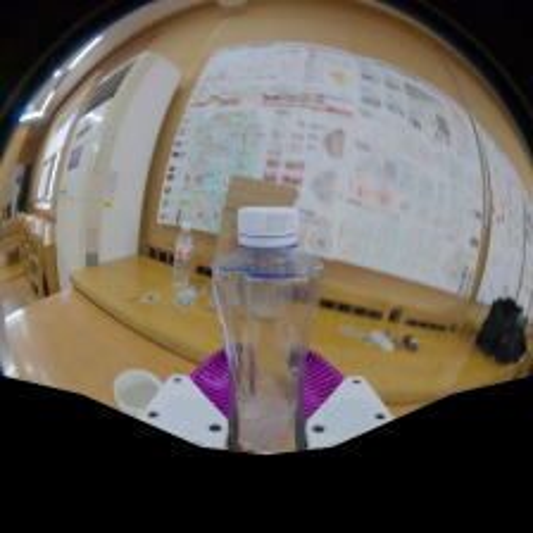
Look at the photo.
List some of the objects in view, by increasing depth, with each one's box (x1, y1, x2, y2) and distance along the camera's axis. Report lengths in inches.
1. white cup: [114, 369, 162, 416], 9.3 in
2. cardboard box: [207, 176, 297, 309], 24.3 in

